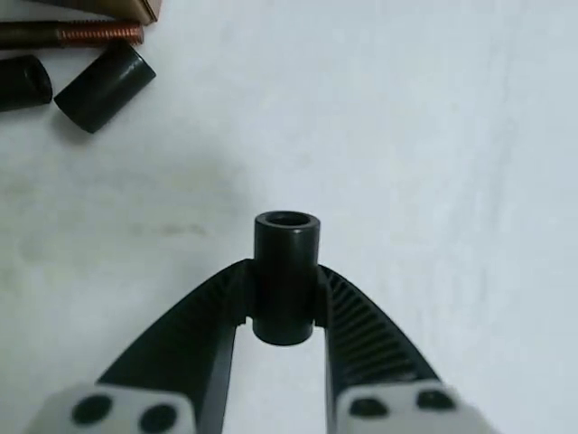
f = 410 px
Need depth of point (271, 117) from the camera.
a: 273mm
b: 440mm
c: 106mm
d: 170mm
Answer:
d
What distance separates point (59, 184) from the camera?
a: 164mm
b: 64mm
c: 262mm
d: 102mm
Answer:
a
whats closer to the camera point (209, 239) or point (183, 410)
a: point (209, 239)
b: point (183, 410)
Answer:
b
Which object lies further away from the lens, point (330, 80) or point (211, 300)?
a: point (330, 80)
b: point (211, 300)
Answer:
a
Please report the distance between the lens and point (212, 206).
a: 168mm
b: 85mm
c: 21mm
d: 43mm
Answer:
a
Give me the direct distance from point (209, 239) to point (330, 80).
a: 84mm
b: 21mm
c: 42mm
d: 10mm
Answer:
a
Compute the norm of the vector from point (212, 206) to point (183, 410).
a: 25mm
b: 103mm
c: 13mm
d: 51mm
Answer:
b
